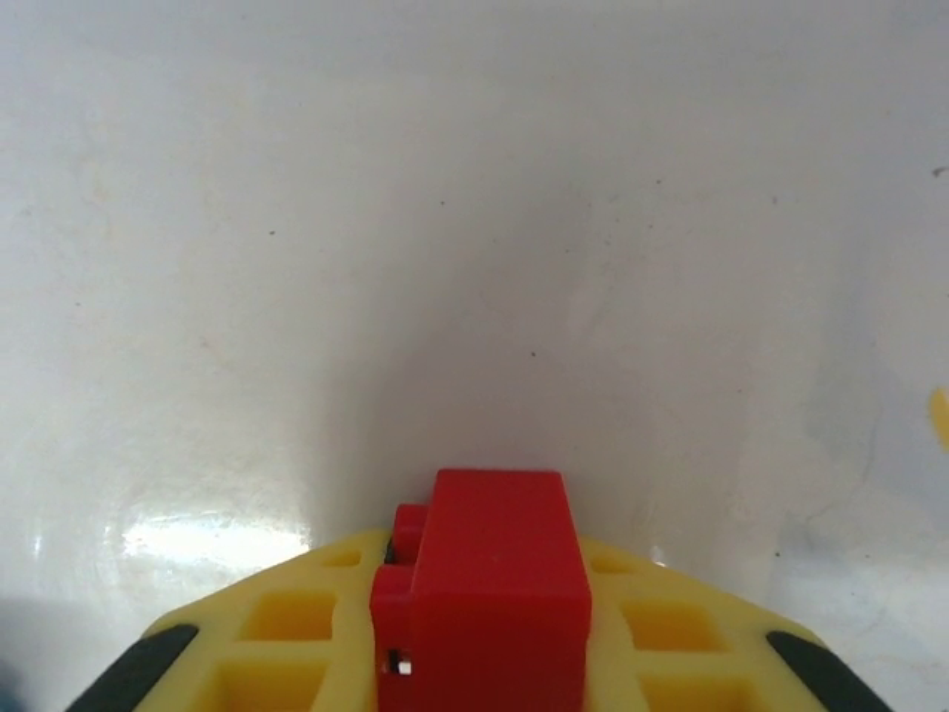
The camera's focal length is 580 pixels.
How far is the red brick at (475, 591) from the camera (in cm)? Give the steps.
Actual size ≈ 2.3 cm
Endpoints: (374, 591), (589, 591)
Size in the image = 589 - 374 = 215 px
Depth = focal length * actual size / size in the image = 580 * 2.3 / 215 = 6.2 cm
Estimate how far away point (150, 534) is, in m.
0.09
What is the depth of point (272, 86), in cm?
7.8
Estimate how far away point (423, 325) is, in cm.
8.5
